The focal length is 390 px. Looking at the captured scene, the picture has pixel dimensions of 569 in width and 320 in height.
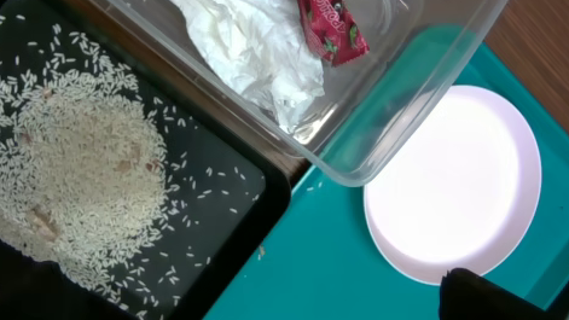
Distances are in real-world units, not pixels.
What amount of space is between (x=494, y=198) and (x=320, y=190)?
0.598 ft

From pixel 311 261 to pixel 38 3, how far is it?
0.310 m

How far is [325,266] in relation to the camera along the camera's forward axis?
1.221 feet

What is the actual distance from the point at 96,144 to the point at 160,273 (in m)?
0.121

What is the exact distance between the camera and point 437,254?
0.398 metres

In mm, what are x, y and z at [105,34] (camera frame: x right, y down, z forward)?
(-138, -97, 289)

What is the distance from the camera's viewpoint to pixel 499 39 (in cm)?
39.2

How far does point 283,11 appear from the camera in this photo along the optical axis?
29.9 cm

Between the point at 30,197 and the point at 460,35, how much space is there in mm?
336

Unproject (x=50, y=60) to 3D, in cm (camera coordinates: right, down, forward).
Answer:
(-17.8, -7.5, 28.1)

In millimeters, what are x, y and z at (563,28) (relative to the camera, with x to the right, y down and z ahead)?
(282, -134, 411)

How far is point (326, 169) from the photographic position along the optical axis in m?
0.256

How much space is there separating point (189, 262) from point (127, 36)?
194mm

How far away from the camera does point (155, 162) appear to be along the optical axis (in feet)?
1.030

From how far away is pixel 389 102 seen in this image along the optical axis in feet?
1.027

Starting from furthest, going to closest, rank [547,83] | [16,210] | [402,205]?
[547,83] → [402,205] → [16,210]

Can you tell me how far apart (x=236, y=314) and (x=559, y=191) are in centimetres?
35.9

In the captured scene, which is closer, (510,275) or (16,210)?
(16,210)

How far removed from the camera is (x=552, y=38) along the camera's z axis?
0.409 metres

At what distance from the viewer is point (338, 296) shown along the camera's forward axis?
38.0 centimetres

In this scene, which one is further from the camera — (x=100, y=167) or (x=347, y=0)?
(x=347, y=0)

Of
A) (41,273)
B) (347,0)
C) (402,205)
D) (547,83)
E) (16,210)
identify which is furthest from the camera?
(547,83)

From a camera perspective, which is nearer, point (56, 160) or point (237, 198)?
point (56, 160)
